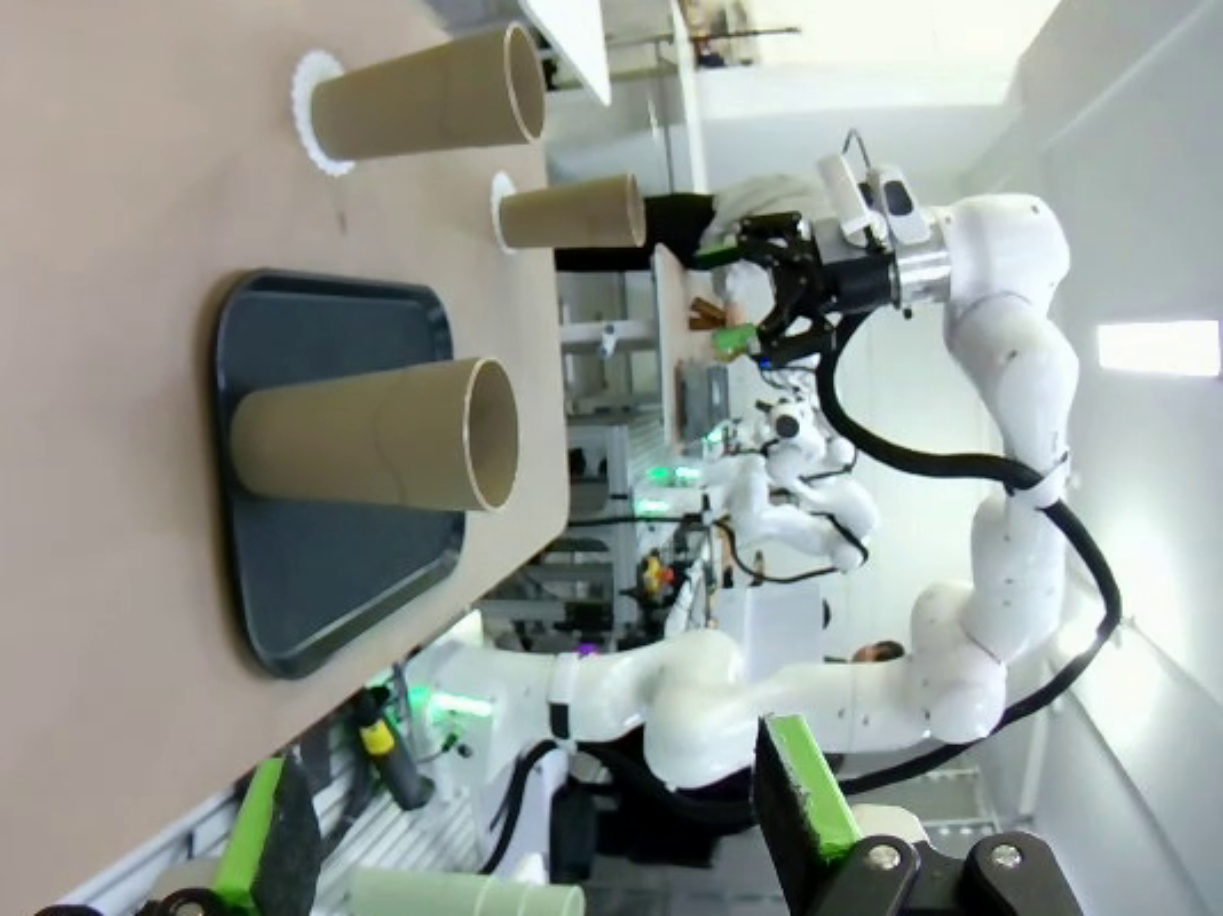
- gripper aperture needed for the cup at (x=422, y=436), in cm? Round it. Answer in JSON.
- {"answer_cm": 7}
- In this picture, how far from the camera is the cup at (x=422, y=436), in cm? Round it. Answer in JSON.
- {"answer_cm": 42}
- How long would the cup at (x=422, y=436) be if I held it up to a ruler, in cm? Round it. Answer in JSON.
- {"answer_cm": 17}
